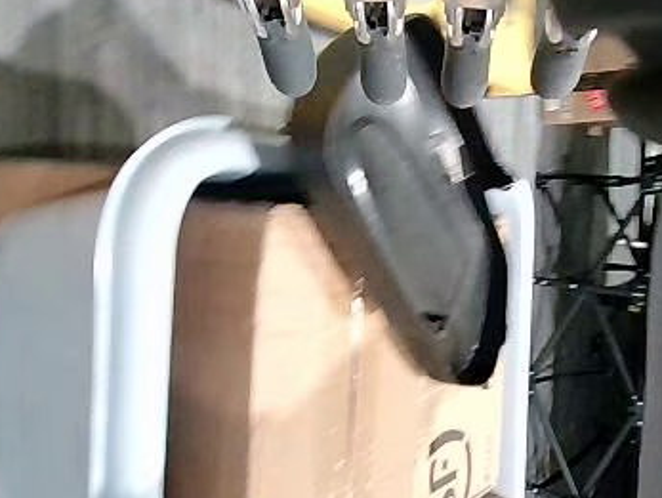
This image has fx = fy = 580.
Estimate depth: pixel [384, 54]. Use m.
The camera is 0.154m from pixel [384, 54].
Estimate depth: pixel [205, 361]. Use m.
The camera is 0.335m from pixel [205, 361].
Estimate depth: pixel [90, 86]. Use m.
The camera is 0.749m from pixel [90, 86].
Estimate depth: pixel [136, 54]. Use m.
The camera is 0.788m from pixel [136, 54].
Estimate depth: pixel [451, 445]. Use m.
The camera is 0.537m from pixel [451, 445].
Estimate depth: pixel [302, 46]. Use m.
The camera is 0.149m from pixel [302, 46].
